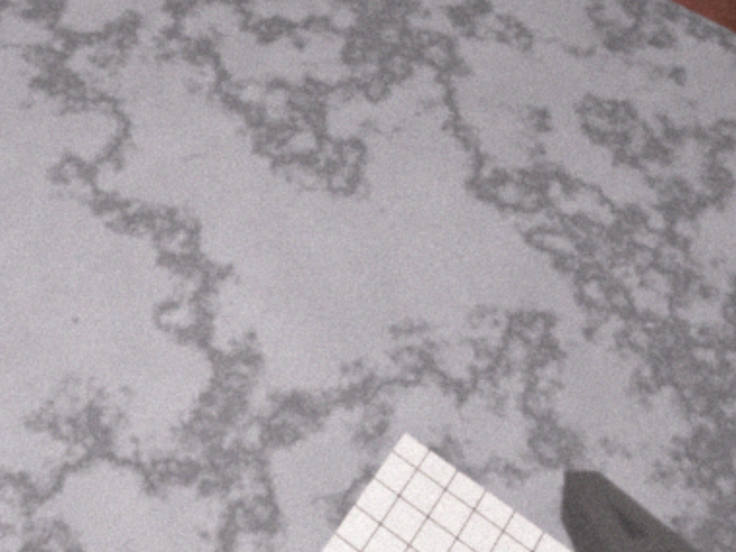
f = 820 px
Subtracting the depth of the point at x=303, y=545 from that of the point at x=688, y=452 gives 7.4 centimetres.
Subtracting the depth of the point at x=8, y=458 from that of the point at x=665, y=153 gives 20.7 centimetres.
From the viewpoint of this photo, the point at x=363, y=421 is 53.5 centimetres away.
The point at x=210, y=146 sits 62.0 centimetres from the camera.
